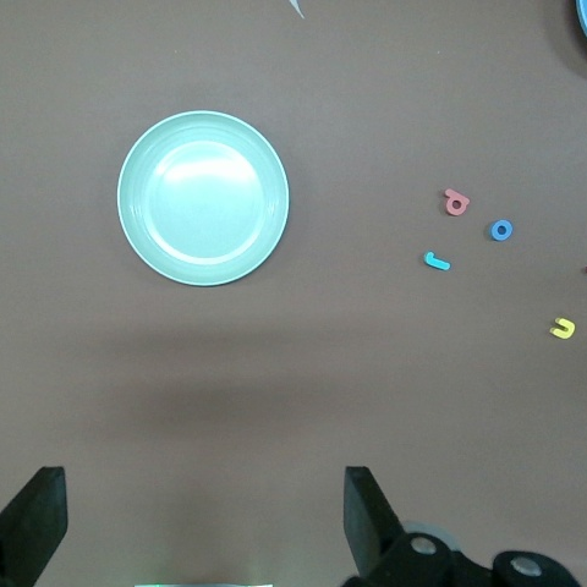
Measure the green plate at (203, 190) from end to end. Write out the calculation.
Physical size ≈ 19.7 cm
Edges: (203, 111), (203, 285)
Apparent size = 285 - 111 = 174 px
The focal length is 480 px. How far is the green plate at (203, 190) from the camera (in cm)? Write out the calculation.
Depth = focal length * physical size / apparent size = 480 * 19.7 / 174 = 54.3 cm
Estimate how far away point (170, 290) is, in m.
0.585
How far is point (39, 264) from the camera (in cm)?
57.8
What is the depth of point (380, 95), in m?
0.551
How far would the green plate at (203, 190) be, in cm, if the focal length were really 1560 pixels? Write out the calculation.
Depth = focal length * physical size / apparent size = 1560 * 19.7 / 174 = 176.6 cm
